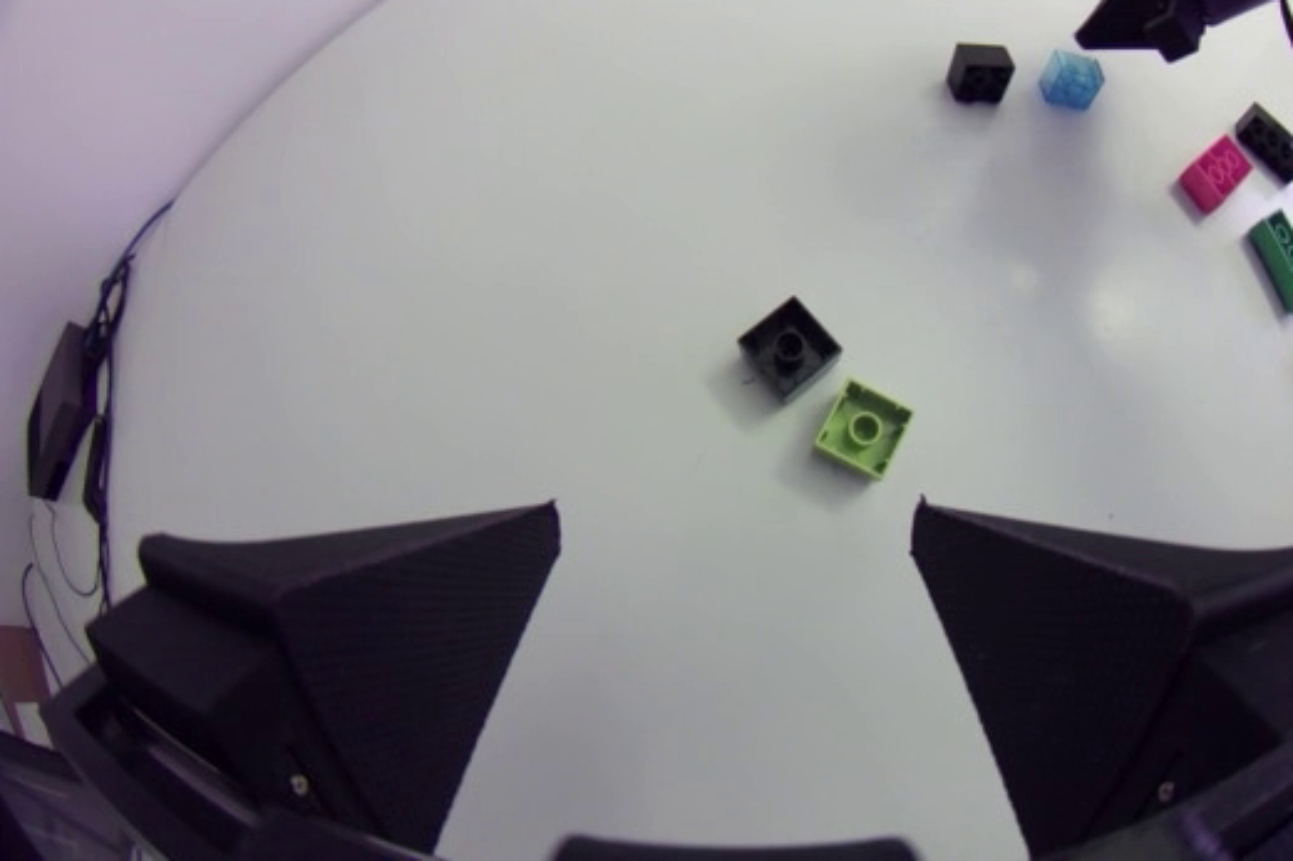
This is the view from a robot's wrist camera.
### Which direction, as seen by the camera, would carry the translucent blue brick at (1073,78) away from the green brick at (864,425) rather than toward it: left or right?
Right

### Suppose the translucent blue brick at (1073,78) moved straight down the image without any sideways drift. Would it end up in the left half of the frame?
No

